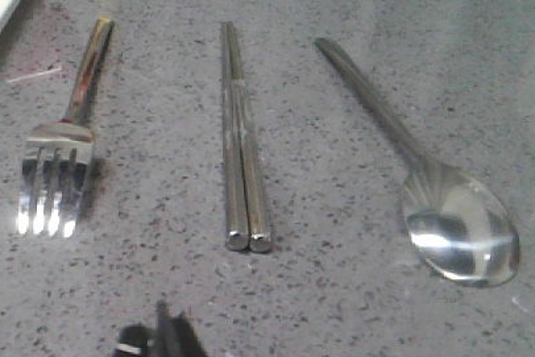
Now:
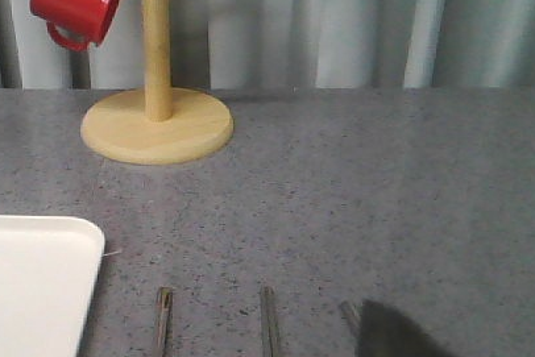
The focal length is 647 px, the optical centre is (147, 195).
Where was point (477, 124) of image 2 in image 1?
out of view
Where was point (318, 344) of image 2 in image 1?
[287, 68]
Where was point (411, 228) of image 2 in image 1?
out of view
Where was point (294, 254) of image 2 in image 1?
[262, 4]
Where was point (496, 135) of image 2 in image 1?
out of view
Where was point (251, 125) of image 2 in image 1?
out of view
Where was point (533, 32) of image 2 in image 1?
out of view
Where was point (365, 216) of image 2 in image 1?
out of view
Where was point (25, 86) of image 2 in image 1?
out of view
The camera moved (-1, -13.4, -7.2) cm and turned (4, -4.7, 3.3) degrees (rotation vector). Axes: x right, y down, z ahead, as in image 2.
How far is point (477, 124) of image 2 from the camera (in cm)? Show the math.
In image 1: out of view, so can't triangulate
Depth ≈ 61.8 cm
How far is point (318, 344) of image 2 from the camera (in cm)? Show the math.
In image 1: (287, 68)
Lens distortion: small
With the camera's turn undone = (287, 68) rotated by (-4, 4.7, -3.3) degrees = (335, 103)
Shift in y = 103 − 344 = -241 px
Pixels from centre = 103 − 195 = -92 px
Depth = (focal length × move down − pixels from centre × move ahead) / shift = (647 × (-13.4) − (-92) × (-7.2)) / (-241) = (-8669.8 − 662.4) / (-241) = -9332.2 / (-241) = 38.7 cm
